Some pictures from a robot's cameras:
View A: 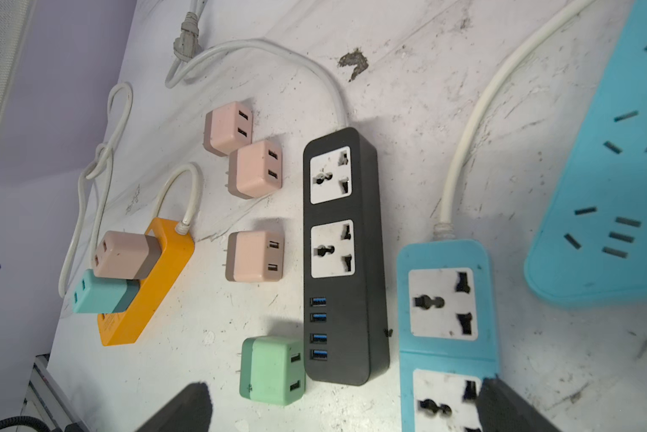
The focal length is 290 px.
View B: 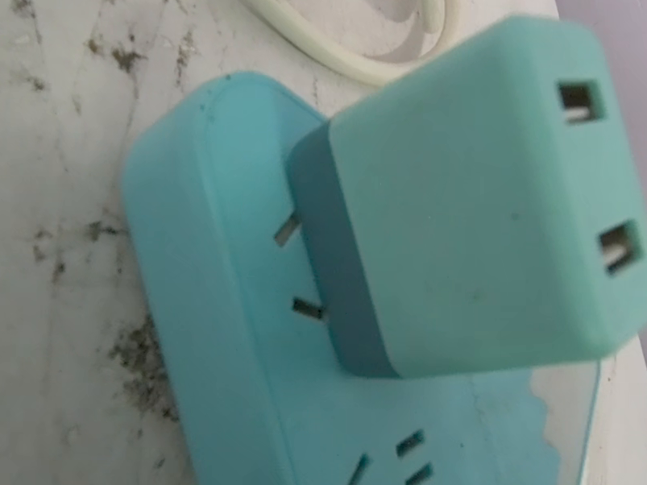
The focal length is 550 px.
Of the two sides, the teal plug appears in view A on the left.
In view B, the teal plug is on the right.
